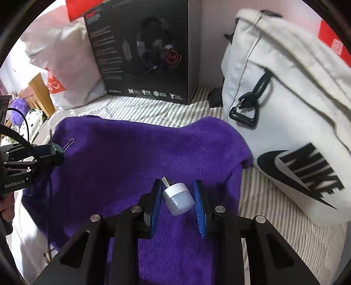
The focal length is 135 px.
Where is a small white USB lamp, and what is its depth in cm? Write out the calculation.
Position in the image: (178, 198)
Edges: (163, 201), (186, 187)
Span in the image = √((186 - 163)² + (201 - 187)²) = 27 px
Actual span ≈ 2.1 cm
Distance from the camera = focal length · actual span / span in the image = 135 · 2.1 / 27 = 10.5 cm
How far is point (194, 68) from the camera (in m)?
0.219
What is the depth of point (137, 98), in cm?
27.6
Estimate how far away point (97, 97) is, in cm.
28.9
